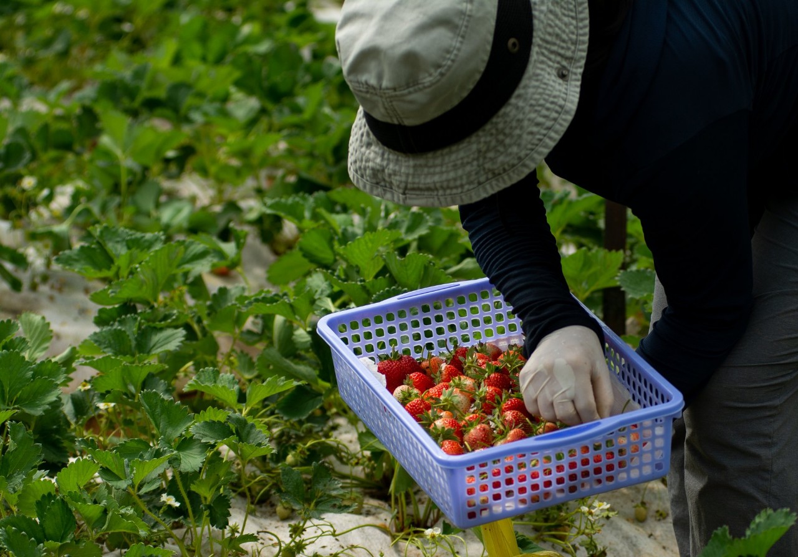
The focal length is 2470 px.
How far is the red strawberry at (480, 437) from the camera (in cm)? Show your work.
Edge pixels: (463, 440), (493, 433)
Physical size: about 3.2 cm
Size in pixels = sqrt((493 - 463)^2 + (440 - 433)^2) = 31 px
Distance from the camera = focal length * physical size / size in pixels = 2470 * 3.2 / 31 = 255.0 cm
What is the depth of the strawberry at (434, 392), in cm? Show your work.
Edge pixels: (423, 398), (449, 384)
Physical size: about 3.2 cm
Size in pixels = sqrt((449 - 423)^2 + (398 - 384)^2) = 30 px
Distance from the camera = focal length * physical size / size in pixels = 2470 * 3.2 / 30 = 263.5 cm
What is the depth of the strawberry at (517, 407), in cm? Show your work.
Edge pixels: (501, 410), (529, 414)
Physical size: about 3.0 cm
Size in pixels = sqrt((529 - 501)^2 + (414 - 410)^2) = 28 px
Distance from the camera = focal length * physical size / size in pixels = 2470 * 3.0 / 28 = 264.6 cm
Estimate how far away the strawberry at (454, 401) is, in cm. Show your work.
Edge pixels: (441, 393), (470, 407)
Physical size: about 3.4 cm
Size in pixels = sqrt((470 - 441)^2 + (407 - 393)^2) = 32 px
Distance from the camera = focal length * physical size / size in pixels = 2470 * 3.4 / 32 = 262.4 cm
